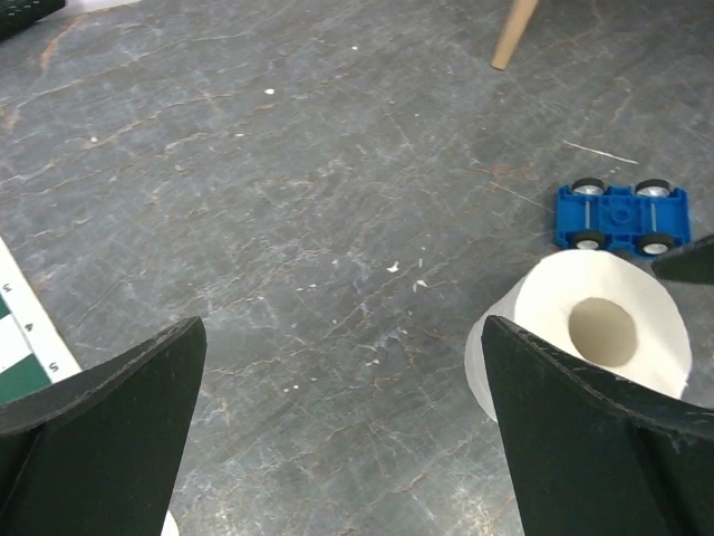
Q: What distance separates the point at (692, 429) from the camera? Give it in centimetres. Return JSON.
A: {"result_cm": 6.7}
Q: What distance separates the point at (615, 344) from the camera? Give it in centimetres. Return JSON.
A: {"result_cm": 27.7}
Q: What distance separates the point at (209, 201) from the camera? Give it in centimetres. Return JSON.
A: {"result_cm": 39.4}
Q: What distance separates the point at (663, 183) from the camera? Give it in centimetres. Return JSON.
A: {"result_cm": 38.1}
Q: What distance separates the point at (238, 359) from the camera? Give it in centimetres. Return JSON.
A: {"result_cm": 34.7}
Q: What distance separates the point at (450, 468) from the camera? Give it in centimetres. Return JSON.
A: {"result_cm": 33.1}
